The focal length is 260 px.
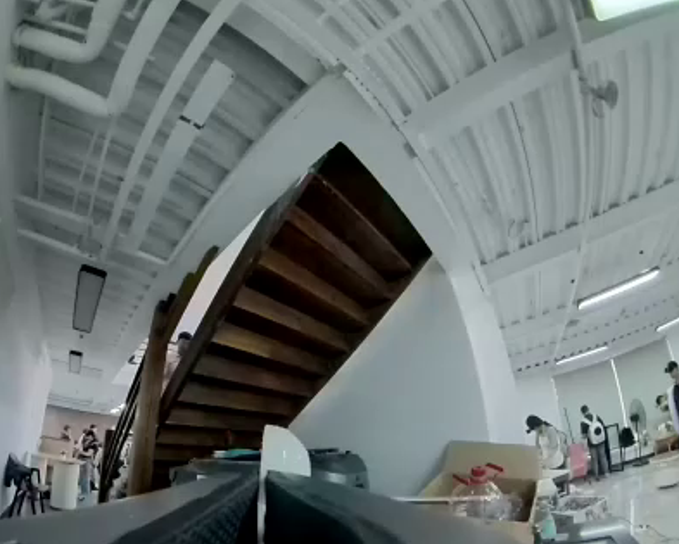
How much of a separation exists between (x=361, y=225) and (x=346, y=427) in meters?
1.527

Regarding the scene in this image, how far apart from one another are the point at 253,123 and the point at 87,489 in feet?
17.944

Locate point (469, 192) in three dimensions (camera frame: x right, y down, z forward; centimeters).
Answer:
(90.3, -57.1, 187.2)

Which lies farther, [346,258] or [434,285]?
[434,285]

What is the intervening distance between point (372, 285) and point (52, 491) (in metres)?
4.791

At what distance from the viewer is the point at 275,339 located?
1.783m

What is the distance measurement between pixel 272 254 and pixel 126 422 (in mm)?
2261

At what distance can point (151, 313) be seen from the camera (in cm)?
215.1

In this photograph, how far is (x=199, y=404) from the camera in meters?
1.524

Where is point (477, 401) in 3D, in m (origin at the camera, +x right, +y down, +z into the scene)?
(0.965, 0.790, 1.579)

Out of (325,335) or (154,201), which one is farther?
(325,335)

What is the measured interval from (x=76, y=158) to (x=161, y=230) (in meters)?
0.748

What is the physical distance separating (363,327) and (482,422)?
1.120 metres

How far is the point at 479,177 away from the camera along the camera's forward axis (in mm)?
1778

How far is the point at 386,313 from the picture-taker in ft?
7.173

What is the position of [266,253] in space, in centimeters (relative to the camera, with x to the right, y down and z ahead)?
(-40.0, -11.7, 145.8)

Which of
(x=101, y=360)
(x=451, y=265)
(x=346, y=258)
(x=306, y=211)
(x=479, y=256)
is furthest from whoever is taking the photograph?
(x=101, y=360)

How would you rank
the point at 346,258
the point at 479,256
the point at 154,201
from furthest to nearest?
the point at 479,256
the point at 346,258
the point at 154,201

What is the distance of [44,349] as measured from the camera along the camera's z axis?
216.2 cm

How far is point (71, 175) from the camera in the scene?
1052mm

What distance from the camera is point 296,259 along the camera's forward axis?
1.628 m

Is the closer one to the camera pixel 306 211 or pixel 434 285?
pixel 306 211

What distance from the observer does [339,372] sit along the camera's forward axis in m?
2.140
